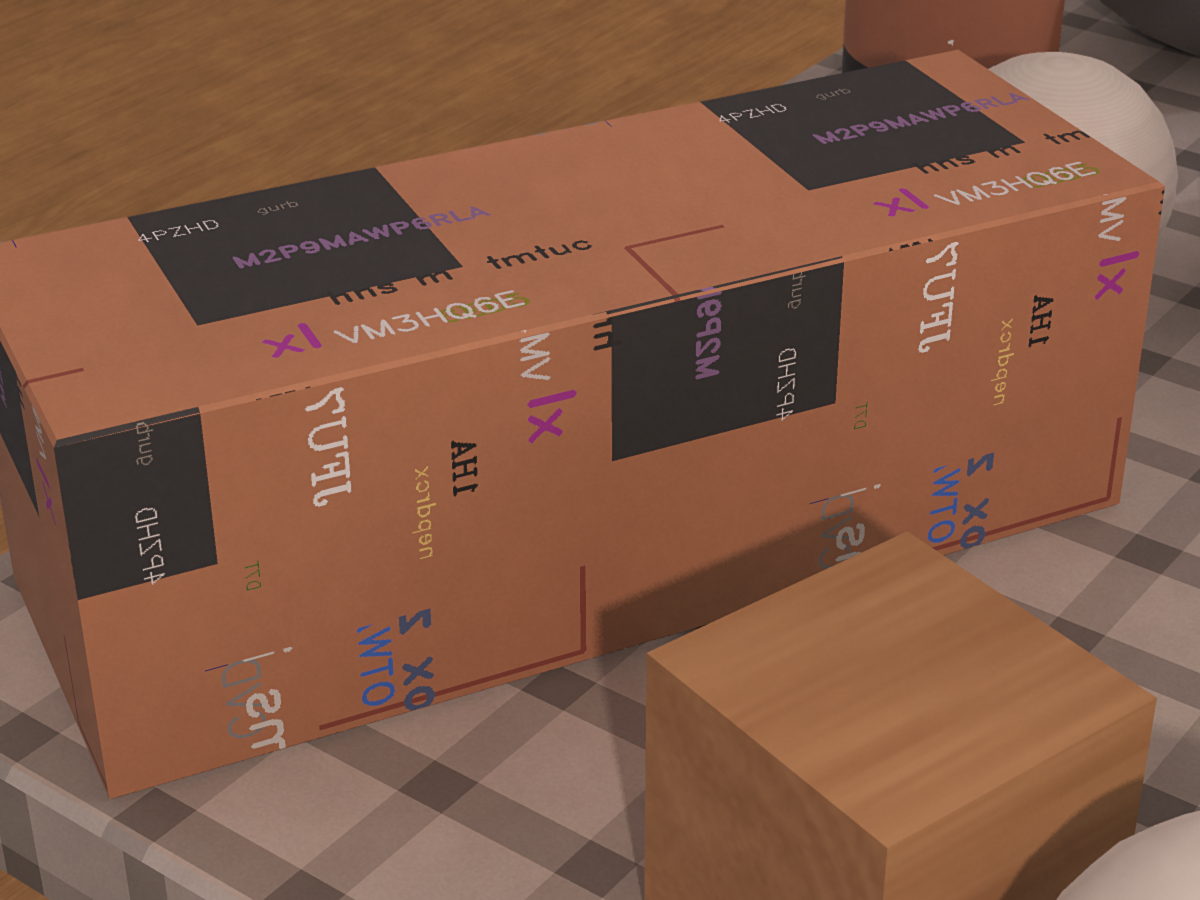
### depth from camera for the box located at (551, 397)
38.4 centimeters.

### Which object has the greater depth, the spot at pixel (167, 204) or the spot at pixel (1027, 179)?
The spot at pixel (167, 204).

### Looking at this photo, what's the depth of the spot at pixel (580, 557)?
40.5 centimeters.

### What depth would a depth sensor at the camera report for the spot at pixel (15, 586)?
43.9 centimeters.

### Can you estimate how far the spot at pixel (473, 454) is from the box located at (551, 397)?
1.6 centimeters.

### What's the range from the camera to the spot at pixel (473, 454)?
38.3 centimeters.

### How far does the spot at pixel (1027, 179) sit from the spot at pixel (580, 557)?
10.9 centimeters.

### Compute the depth of the spot at pixel (982, 191) in camera coordinates.
41.8 centimeters.

